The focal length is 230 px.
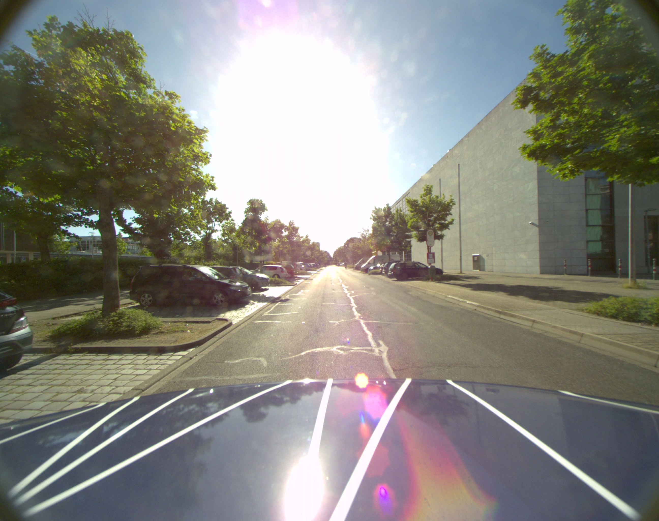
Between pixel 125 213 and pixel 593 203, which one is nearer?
pixel 125 213

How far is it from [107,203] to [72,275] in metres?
9.42

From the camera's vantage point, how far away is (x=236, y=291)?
884cm

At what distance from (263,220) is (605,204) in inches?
1008

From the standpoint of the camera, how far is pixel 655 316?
15.5 feet

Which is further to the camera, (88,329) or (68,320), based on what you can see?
(68,320)

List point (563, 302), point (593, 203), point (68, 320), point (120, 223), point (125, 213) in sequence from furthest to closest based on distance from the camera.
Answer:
point (593, 203) > point (120, 223) > point (563, 302) > point (68, 320) > point (125, 213)

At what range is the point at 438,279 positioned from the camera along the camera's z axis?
1616 cm

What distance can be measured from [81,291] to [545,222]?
95.2ft

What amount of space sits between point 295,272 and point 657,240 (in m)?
30.1

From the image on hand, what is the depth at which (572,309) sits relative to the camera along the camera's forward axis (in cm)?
676

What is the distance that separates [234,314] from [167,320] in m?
1.88

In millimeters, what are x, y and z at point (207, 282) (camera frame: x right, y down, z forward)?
(-5287, 821, 9956)

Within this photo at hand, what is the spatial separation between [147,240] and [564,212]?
31.8 m

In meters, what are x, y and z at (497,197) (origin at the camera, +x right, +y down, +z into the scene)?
(15.54, -6.09, 21.61)

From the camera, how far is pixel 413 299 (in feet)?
33.3

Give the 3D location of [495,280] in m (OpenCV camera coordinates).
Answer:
(10.73, 1.17, 15.07)

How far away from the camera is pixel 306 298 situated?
11.2m

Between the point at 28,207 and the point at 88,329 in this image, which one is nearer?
the point at 88,329

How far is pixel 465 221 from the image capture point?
26.9 meters

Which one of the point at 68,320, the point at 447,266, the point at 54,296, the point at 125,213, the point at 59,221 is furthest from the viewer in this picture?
the point at 447,266

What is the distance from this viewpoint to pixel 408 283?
1615 cm

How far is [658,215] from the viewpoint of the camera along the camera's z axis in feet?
56.7
